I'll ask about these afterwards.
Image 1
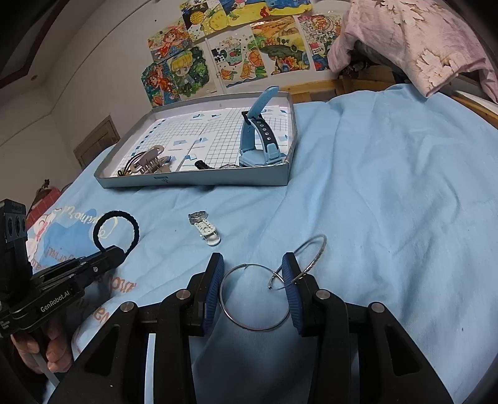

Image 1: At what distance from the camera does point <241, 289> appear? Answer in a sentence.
The estimated depth of point <241, 289> from the camera is 0.106 metres.

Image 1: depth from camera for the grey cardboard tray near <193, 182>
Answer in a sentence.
The camera depth at the grey cardboard tray near <193, 182> is 0.232 metres.

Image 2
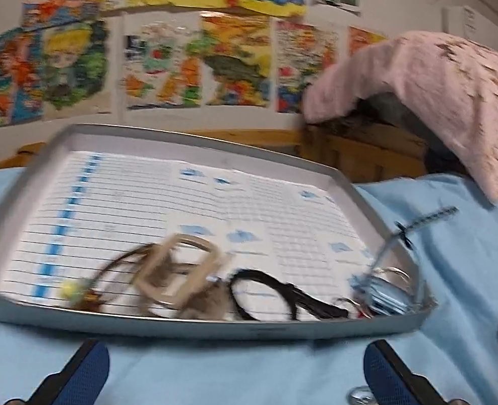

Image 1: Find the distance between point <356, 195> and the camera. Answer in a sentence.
The range from the camera to point <356, 195> is 0.125 metres.

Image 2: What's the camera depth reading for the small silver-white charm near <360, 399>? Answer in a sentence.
Looking through the camera, the small silver-white charm near <360, 399> is about 0.154 metres away.

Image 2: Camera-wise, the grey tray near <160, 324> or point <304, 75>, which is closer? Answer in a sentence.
Out of the grey tray near <160, 324> and point <304, 75>, closest to the camera is the grey tray near <160, 324>.

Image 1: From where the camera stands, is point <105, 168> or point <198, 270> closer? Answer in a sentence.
In the comparison between point <105, 168> and point <198, 270>, the closer to the camera is point <198, 270>.

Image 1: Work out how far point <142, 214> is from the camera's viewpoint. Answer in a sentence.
Looking through the camera, point <142, 214> is about 0.220 metres away.

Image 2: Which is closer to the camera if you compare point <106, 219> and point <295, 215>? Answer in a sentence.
In the depth comparison of point <106, 219> and point <295, 215>, the closer one is point <106, 219>.

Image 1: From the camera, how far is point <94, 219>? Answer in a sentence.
Relative to the camera, point <94, 219> sits at a depth of 0.238 metres.

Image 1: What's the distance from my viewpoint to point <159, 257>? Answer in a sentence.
In camera coordinates, point <159, 257> has a depth of 0.159 metres.

